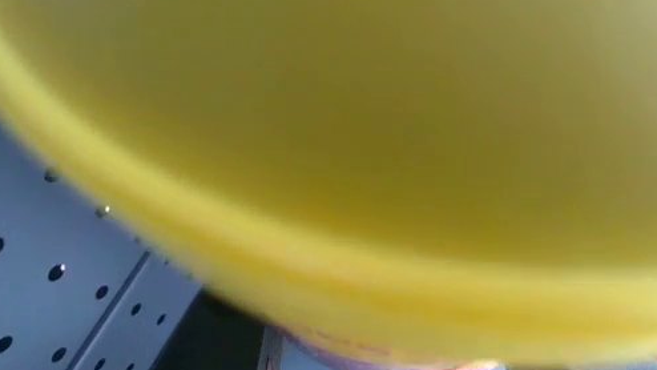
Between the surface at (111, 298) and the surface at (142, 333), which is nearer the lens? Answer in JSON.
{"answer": "surface at (111, 298)"}
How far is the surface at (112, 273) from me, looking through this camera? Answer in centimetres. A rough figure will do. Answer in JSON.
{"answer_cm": 16}
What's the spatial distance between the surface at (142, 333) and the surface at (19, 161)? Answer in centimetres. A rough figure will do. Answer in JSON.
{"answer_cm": 10}
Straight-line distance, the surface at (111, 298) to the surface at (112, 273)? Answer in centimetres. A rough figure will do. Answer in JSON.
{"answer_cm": 1}
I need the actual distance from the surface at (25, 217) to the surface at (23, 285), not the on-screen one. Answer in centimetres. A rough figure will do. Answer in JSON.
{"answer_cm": 2}
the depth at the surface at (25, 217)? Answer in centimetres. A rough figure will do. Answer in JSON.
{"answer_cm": 13}
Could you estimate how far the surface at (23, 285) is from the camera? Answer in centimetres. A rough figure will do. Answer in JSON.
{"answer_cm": 13}
